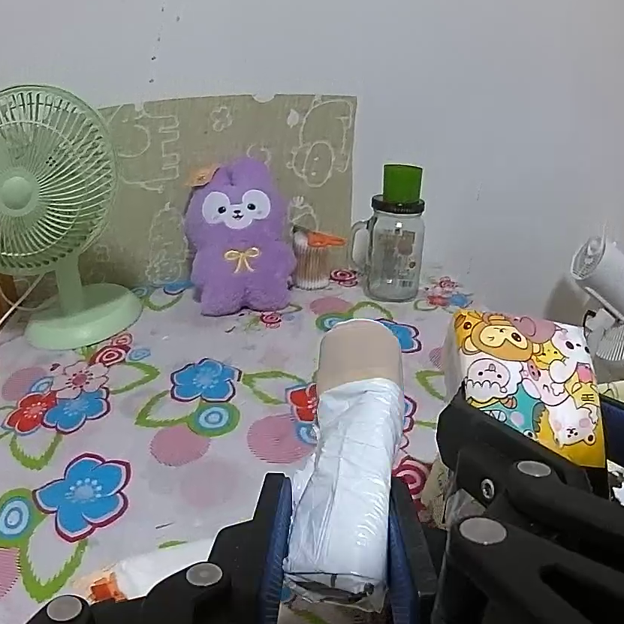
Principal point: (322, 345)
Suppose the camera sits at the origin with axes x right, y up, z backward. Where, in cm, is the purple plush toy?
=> [-12.3, 19.1, -57.3]
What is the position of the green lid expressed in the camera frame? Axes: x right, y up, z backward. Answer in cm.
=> [9.4, 24.4, -56.5]
